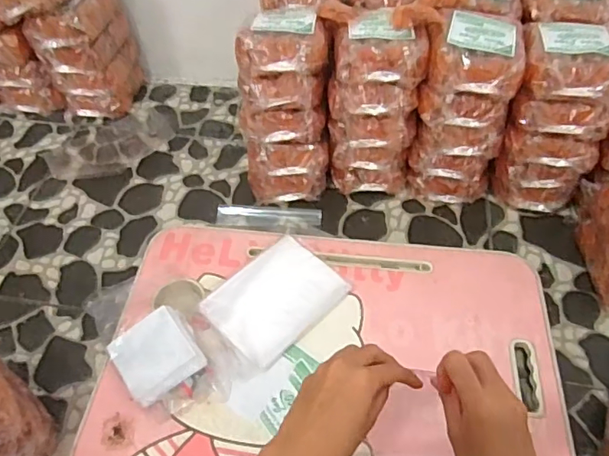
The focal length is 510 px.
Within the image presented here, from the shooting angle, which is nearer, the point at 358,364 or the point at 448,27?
the point at 358,364

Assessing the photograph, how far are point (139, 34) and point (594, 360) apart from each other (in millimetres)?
987

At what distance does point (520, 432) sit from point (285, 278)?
40.5cm

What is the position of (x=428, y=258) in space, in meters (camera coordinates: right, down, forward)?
(0.185, 0.046, 0.770)

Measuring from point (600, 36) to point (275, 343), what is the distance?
0.603m

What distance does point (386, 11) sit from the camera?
2.460 feet

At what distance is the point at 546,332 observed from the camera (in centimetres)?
69.1

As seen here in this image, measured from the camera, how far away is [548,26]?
2.404ft

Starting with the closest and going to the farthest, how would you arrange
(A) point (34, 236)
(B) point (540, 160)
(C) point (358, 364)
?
(C) point (358, 364)
(B) point (540, 160)
(A) point (34, 236)

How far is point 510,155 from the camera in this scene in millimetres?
793

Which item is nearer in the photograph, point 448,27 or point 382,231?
point 448,27

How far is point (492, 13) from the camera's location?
30.26 inches

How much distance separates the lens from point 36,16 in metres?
0.852

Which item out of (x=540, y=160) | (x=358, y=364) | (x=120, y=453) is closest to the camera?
(x=358, y=364)

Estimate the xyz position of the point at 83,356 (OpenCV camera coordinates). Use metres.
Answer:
(-0.312, 0.180, 0.722)

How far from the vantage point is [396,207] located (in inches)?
34.87

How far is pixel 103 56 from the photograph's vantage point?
3.041 feet

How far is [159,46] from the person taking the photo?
105.3 cm

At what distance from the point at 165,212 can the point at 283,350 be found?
13.79 inches

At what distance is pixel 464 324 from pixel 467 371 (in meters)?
0.331

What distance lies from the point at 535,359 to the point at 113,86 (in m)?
0.852

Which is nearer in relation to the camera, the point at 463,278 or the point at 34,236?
the point at 463,278

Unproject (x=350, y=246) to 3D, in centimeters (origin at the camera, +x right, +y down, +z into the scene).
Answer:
(7.0, 2.9, 78.6)
